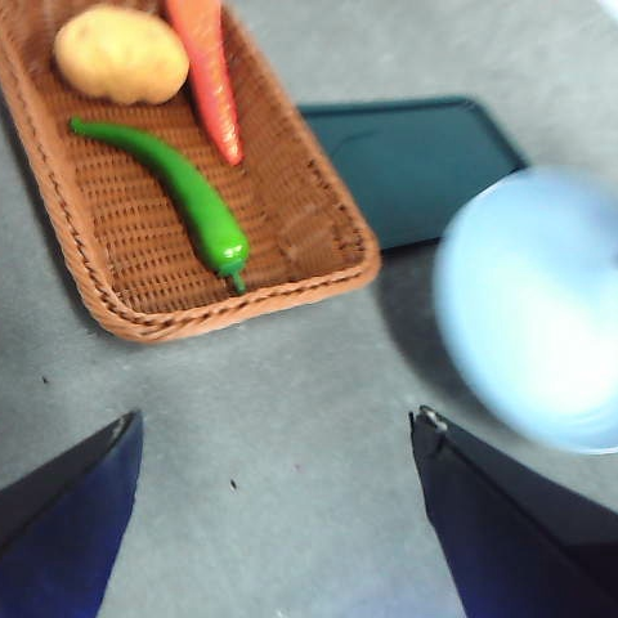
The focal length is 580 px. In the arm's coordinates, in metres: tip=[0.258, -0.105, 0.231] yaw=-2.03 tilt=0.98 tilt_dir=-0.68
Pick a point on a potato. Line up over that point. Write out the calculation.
Potato: pixel (122, 54)
Spot straight below the gripper: (148, 599)
Gap right in the image ≈ -0.065 m
Gap up in the image ≈ 0.324 m
Image right, in the arm's axes = (cos(yaw), sin(yaw)) = (cos(-2.03), sin(-2.03)) = (-0.443, -0.896)
Image up, in the arm's axes = (-sin(yaw), cos(yaw)) = (0.896, -0.443)
Move = gap right · image right + gap up · image up = -0.065 · (-0.443, -0.896) + 0.324 · (0.896, -0.443) = (0.319, -0.085) m
Goal = tip + move = (0.258, -0.105) + (0.319, -0.085) = (0.577, -0.190) m
Distance to move = √(0.319² + (-0.085)²) = 0.330 m
Lined up before the move (within 0.02 m)? 0.330 ≥ 0.02, so no
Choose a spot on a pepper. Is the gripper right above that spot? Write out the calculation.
Pepper: pixel (174, 180)
Spot straight below the gripper: (148, 599)
Gap right in the image ≈ -0.019 m (as if seen from straight overhead; perspective puts the point's pixel right of the landing spot)
Gap up in the image ≈ 0.247 m
Image right, in the arm's axes = (cos(yaw), sin(yaw)) = (cos(-2.03), sin(-2.03)) = (-0.443, -0.896)
Image up, in the arm's axes = (-sin(yaw), cos(yaw)) = (0.896, -0.443)
Move = gap right · image right + gap up · image up = -0.019 · (-0.443, -0.896) + 0.247 · (0.896, -0.443) = (0.230, -0.092) m
Goal = tip + move = (0.258, -0.105) + (0.230, -0.092) = (0.488, -0.197) m
Distance to move = √(0.230² + (-0.092)²) = 0.248 m
Lined up (within 0.02 m)? 0.248 ≥ 0.02, so no
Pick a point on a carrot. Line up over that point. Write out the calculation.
Carrot: pixel (209, 77)
Spot straight below the gripper: (148, 599)
Gap right in the image ≈ -0.004 m
Gap up in the image ≈ 0.343 m
Image right, in the arm's axes = (cos(yaw), sin(yaw)) = (cos(-2.03), sin(-2.03)) = (-0.443, -0.896)
Image up, in the arm's axes = (-sin(yaw), cos(yaw)) = (0.896, -0.443)
Move = gap right · image right + gap up · image up = -0.004 · (-0.443, -0.896) + 0.343 · (0.896, -0.443) = (0.309, -0.148) m
Goal = tip + move = (0.258, -0.105) + (0.309, -0.148) = (0.567, -0.253) m
Distance to move = √(0.309² + (-0.148)²) = 0.343 m
Lined up before the move (within 0.02 m)? 0.343 ≥ 0.02, so no
